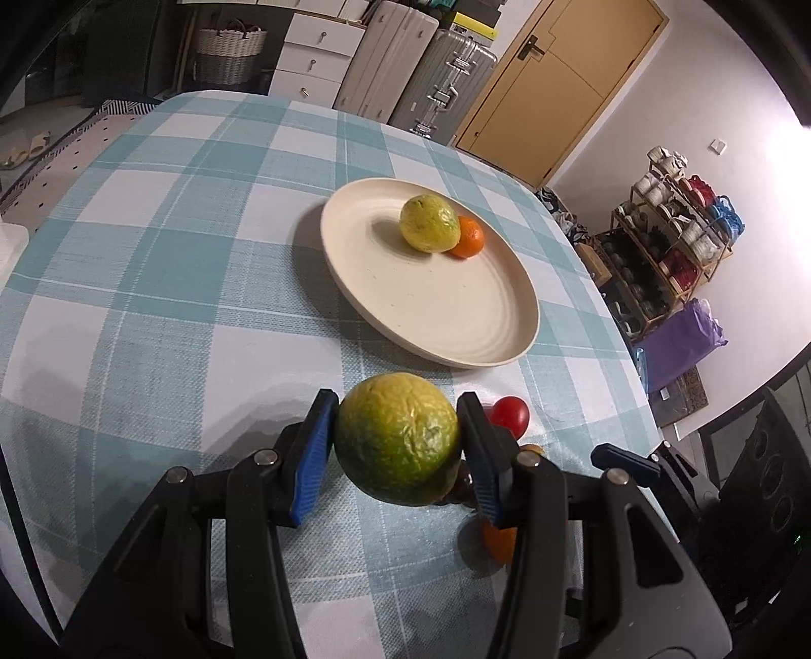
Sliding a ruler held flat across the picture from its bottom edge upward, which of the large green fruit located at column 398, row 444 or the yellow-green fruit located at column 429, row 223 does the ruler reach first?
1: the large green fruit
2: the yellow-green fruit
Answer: 1
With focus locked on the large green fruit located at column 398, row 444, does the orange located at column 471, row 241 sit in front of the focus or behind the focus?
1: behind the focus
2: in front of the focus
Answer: 1
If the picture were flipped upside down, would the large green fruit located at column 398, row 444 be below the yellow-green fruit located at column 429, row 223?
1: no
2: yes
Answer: 1
